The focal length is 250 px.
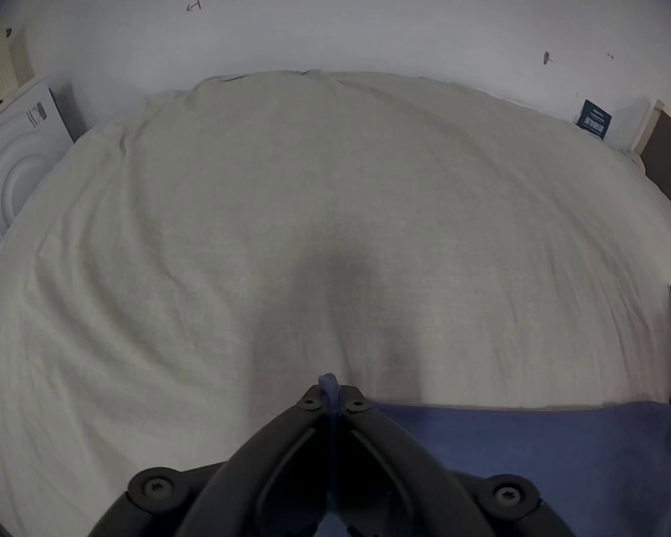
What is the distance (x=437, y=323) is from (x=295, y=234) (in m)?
0.106

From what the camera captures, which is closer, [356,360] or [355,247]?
[356,360]

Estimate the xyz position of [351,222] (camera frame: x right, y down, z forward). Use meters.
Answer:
(0.011, -0.032, 0.173)

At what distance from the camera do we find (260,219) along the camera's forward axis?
0.176 m

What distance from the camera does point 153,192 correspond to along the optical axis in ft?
0.672

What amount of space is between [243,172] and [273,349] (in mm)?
168

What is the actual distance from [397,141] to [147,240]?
0.854 feet

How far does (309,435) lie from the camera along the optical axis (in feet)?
0.233

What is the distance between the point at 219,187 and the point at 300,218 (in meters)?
0.090

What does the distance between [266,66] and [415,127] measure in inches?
21.08

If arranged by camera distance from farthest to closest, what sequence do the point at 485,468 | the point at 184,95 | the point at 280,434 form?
the point at 184,95
the point at 485,468
the point at 280,434

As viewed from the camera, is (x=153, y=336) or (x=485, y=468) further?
(x=153, y=336)

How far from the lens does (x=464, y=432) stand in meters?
0.102

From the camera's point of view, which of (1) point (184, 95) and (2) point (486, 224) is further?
(1) point (184, 95)

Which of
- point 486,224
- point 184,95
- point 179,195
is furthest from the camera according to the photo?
point 184,95

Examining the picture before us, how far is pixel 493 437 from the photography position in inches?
3.85

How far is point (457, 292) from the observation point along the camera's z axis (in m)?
0.141

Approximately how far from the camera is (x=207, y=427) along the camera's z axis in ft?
0.323

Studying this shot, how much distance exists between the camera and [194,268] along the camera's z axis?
0.151 metres

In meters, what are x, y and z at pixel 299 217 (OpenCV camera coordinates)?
(-0.026, -0.036, 0.176)

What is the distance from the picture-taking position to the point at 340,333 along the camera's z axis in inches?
5.04

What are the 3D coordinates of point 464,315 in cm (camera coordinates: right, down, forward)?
(7.5, 2.7, 13.3)

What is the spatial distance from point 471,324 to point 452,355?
0.023m
